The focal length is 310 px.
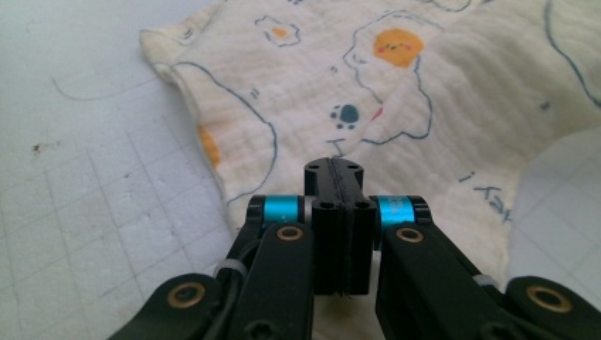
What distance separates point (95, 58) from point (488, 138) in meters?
0.223

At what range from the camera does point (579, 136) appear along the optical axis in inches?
6.15

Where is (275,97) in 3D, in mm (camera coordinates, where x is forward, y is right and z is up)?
(171, -14, 41)

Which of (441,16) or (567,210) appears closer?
(567,210)

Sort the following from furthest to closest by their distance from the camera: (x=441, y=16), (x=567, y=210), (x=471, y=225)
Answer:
(x=441, y=16)
(x=567, y=210)
(x=471, y=225)

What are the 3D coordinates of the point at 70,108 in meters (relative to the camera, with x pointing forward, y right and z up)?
(0.167, -0.126, 0.034)

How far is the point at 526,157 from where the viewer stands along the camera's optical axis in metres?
0.135

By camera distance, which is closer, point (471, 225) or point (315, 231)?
point (315, 231)

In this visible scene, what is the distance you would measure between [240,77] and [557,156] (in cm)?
17.0

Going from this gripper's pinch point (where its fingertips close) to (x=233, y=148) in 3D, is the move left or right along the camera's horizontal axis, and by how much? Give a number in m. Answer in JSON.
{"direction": "left", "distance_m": 0.043}

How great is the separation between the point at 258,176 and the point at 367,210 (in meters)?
0.076

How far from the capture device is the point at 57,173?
144 mm

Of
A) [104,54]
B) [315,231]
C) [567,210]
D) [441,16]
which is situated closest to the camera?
[315,231]

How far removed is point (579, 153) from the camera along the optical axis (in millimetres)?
150

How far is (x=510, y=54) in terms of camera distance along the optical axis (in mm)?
131

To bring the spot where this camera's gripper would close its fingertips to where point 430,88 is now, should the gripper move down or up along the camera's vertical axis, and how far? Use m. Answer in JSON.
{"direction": "up", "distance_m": 0.044}

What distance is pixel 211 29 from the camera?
0.202m

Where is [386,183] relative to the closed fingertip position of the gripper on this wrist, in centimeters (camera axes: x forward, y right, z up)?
(1.0, 2.5, 0.2)

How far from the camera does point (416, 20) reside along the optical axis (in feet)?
0.690

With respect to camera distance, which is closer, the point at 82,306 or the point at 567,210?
the point at 82,306

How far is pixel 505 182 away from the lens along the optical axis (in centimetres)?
12.9

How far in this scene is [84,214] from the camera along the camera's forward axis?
0.133m

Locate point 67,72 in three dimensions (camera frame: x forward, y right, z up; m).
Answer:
(0.183, -0.140, 0.058)

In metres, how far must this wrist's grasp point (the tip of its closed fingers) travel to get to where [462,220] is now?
0.052

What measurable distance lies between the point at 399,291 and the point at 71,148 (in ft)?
0.541

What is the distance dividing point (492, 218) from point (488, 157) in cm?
3.1
